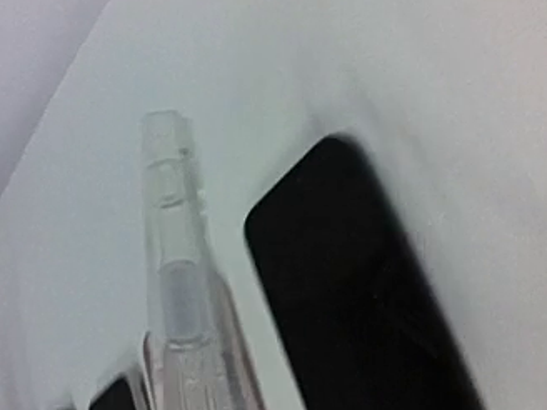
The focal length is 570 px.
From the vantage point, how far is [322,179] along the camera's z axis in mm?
237

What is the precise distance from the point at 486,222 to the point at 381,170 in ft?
0.17

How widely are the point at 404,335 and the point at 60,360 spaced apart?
0.33m

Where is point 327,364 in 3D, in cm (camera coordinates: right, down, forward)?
(2.2, 6.3, 22.0)

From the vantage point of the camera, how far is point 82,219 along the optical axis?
17.07 inches

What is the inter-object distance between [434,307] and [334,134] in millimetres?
90

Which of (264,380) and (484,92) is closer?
(484,92)

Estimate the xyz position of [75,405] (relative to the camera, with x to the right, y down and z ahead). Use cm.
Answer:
(-15.1, 15.2, 40.1)

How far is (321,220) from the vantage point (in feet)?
0.77

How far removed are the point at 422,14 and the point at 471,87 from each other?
0.138 feet

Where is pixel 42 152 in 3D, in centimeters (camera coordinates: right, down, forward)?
(-22.7, -5.3, 53.5)

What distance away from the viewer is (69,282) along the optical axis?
1.432 ft

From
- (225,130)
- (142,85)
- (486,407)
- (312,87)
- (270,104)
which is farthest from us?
(142,85)

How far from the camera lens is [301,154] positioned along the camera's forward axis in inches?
10.23

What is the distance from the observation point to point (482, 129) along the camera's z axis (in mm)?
192

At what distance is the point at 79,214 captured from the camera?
43.8 centimetres

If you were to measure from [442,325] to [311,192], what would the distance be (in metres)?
0.08

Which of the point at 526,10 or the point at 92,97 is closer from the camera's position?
the point at 526,10

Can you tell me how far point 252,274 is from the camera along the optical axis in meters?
0.27

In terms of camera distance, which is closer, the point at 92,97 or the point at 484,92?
the point at 484,92

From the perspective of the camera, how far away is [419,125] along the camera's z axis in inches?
8.39

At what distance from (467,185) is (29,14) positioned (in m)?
0.43

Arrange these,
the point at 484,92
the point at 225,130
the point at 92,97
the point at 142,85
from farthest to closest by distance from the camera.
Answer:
the point at 92,97
the point at 142,85
the point at 225,130
the point at 484,92
